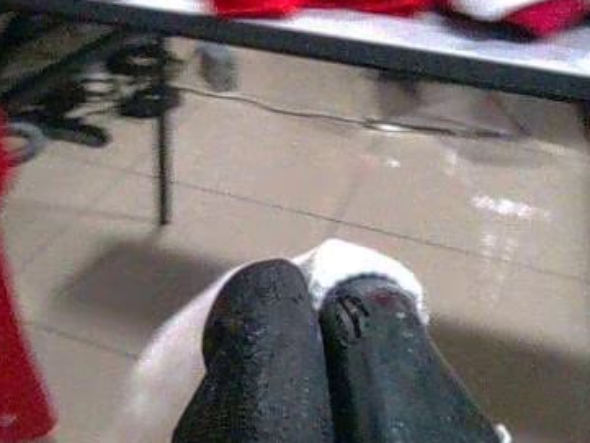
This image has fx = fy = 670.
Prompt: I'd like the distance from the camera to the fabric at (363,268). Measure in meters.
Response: 0.093 m

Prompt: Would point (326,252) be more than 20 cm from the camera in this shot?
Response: no

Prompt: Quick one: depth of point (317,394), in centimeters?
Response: 6.6 cm

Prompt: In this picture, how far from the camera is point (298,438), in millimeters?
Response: 60 mm

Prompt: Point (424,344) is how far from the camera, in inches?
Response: 3.0 in

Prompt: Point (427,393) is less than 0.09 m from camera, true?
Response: yes

